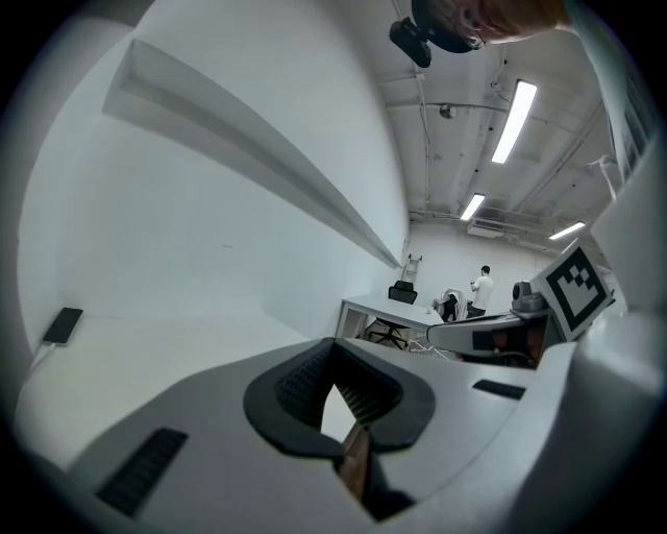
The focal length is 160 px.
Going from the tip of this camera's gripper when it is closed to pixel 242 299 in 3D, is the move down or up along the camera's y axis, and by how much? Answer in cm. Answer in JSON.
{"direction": "down", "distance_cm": 10.9}

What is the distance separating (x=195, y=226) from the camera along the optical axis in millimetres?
420

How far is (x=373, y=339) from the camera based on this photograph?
7.620 ft

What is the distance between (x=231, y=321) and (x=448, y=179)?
12.987 feet

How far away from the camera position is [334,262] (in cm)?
125.6

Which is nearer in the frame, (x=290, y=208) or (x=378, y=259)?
(x=290, y=208)

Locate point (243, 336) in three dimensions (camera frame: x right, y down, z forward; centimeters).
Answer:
(-29.9, 25.1, 46.4)

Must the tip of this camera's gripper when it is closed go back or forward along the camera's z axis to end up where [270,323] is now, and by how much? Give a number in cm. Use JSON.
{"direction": "forward", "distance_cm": 50.9}

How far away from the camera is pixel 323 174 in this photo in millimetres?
698

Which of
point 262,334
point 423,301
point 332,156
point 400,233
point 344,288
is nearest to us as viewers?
point 262,334

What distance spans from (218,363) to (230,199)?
1.765ft

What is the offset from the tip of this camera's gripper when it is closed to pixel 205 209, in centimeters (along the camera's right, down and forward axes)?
(-43.7, -23.6, 32.7)

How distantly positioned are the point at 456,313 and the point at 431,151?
294.9 centimetres

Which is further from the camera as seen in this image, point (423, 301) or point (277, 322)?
point (423, 301)

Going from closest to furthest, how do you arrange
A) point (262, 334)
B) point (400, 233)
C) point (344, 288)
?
1. point (262, 334)
2. point (344, 288)
3. point (400, 233)

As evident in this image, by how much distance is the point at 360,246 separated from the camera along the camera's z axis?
5.546ft

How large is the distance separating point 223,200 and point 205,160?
0.518ft

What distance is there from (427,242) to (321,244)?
14.933 ft

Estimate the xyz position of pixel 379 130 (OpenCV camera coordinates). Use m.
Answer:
(0.490, -1.342, 1.285)

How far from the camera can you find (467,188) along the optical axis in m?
2.556

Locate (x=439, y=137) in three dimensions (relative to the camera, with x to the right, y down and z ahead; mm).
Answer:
(1641, -1917, 1730)

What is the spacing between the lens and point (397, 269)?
435.5 centimetres

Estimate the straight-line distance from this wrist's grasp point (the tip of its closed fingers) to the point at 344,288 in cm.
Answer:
143.7

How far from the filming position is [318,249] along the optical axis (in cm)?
104.2

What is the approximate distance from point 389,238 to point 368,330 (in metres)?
1.655

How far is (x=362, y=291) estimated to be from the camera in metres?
2.033

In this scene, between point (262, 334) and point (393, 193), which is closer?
point (262, 334)
